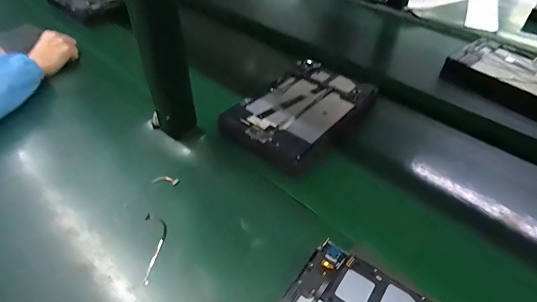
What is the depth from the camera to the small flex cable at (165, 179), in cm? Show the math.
Edges: (154, 178), (178, 182)
Real size parallel to the image plane ≈ 3.3 cm
Size in the image = √((178 − 154)² + (182 − 178)²) = 24 px
Focal length ≈ 330 px
Distance from the camera = focal length × real size / size in the image = 330 × 3.3 / 24 = 45.4 cm
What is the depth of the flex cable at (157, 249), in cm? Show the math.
Edges: (149, 212), (147, 285)
Real size parallel to the image plane ≈ 8.3 cm
Size in the image = √((149 − 147)² + (285 − 212)²) = 73 px
Distance from the camera = focal length × real size / size in the image = 330 × 8.3 / 73 = 37.5 cm
